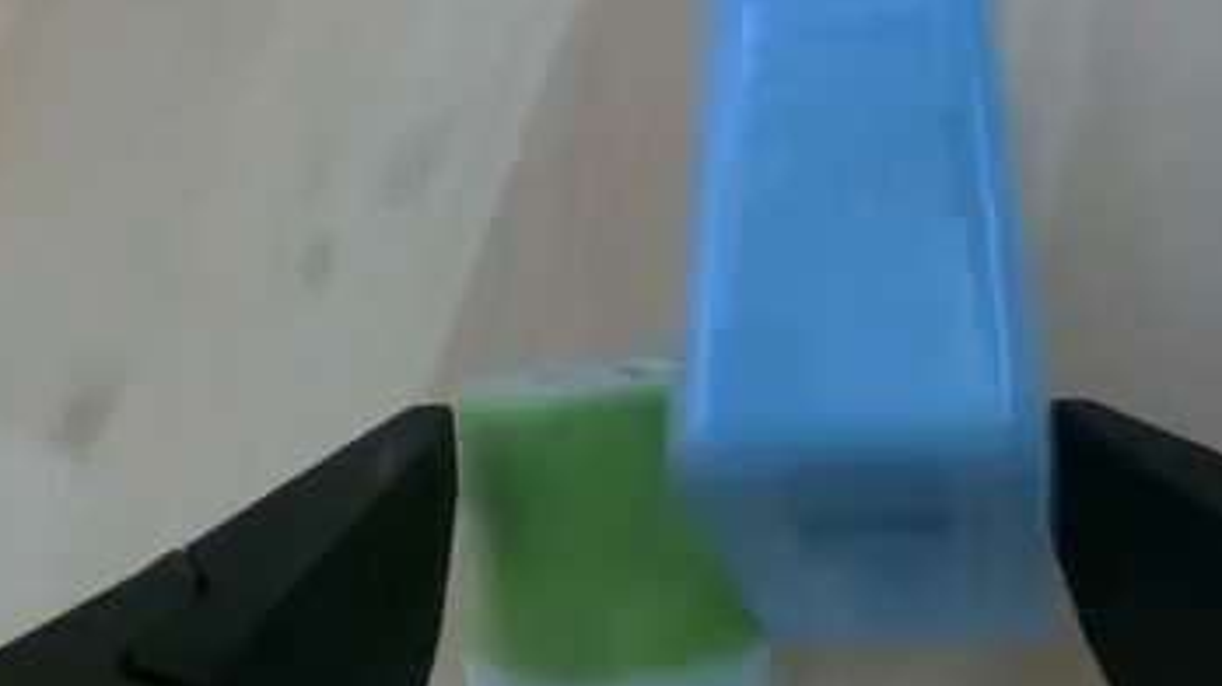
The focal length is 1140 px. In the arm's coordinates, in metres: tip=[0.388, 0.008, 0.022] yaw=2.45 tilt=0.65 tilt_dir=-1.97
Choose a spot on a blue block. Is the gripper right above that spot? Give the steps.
Blue block: pixel (859, 232)
Going straight down, the gripper lands at: (744, 441)
Error right in the picture ≈ 0.012 m
Error up in the picture ≈ 0.012 m
Picture right, in the arm's axes = (cos(yaw), sin(yaw)) = (cos(2.45), sin(2.45)) = (-0.770, 0.638)
Picture up, in the arm's axes = (-sin(yaw), cos(yaw)) = (-0.638, -0.770)
Move = error right × picture right + error up × picture up = 0.012 × (-0.770, 0.638) + 0.012 × (-0.638, -0.770) = (-0.017, -0.002) m
New position = tip + move = (0.388, 0.008) + (-0.017, -0.002) = (0.371, 0.006) m
Distance to move = √((-0.017)² + (-0.002)²) = 0.017 m
Lined up (within 0.02 m)? 0.017 < 0.02, so yes
